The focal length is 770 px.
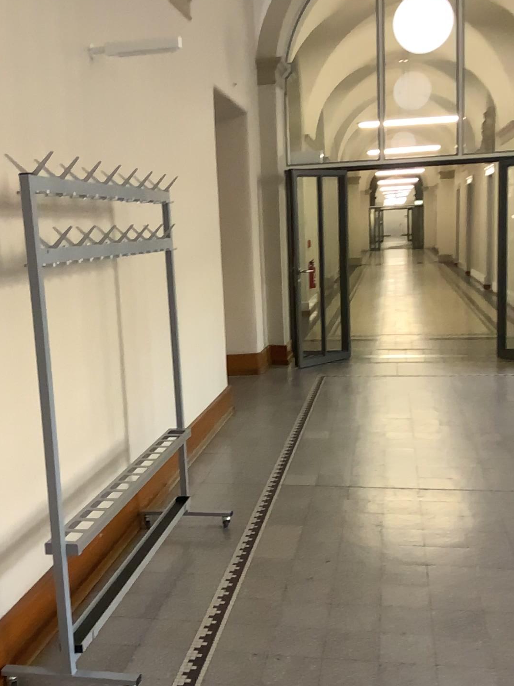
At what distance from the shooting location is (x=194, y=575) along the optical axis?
11.4 ft

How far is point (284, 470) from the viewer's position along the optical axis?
478 centimetres

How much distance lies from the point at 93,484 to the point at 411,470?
6.71ft

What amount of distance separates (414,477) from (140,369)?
1.75m

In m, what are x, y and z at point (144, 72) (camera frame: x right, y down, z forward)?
(-0.66, -1.57, 4.43)

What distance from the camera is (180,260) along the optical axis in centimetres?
498

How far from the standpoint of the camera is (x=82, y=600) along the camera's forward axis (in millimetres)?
3194

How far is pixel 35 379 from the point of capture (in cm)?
244

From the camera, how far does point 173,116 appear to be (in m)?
4.82

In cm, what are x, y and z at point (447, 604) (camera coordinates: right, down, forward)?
(77, 105, 312)

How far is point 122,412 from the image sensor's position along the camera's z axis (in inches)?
156

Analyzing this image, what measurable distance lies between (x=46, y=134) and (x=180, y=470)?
2254 millimetres

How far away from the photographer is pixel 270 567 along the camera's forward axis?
3525 mm

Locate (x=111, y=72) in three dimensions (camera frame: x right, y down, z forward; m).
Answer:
(-0.76, -1.41, 3.95)

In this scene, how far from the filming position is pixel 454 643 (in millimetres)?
2833

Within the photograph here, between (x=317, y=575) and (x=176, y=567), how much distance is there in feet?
2.14
